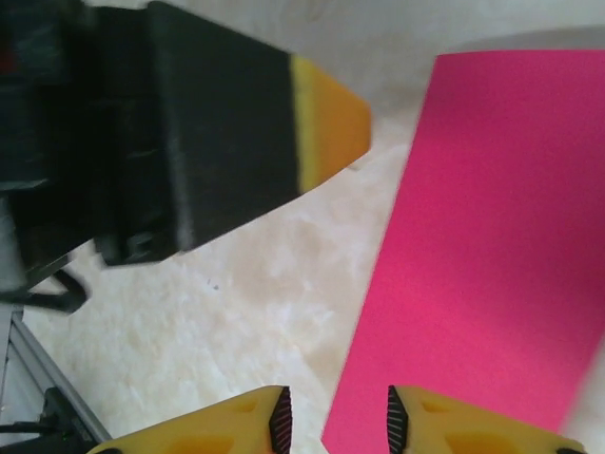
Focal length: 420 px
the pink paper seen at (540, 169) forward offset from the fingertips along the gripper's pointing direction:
8.2 cm.
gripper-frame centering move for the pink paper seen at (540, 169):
7.5 cm right / 3.2 cm up.
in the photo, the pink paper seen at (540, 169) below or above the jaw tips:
Above.
